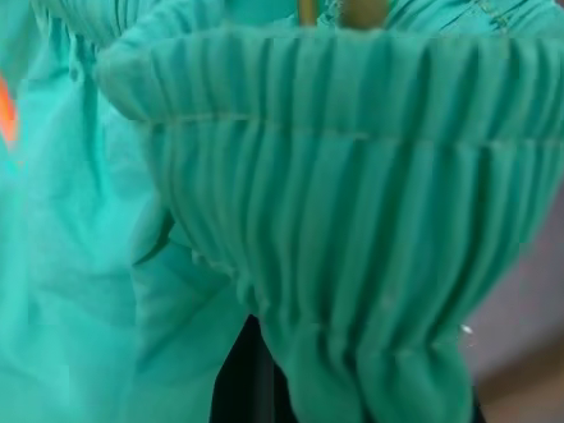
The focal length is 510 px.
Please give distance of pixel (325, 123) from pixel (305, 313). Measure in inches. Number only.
0.9
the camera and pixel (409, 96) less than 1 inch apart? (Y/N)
N.
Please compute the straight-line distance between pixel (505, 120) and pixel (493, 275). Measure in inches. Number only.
0.8
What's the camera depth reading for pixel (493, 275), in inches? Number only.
2.5
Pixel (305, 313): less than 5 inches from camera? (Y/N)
Y.
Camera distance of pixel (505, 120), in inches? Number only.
2.4
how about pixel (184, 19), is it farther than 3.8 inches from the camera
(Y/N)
N.
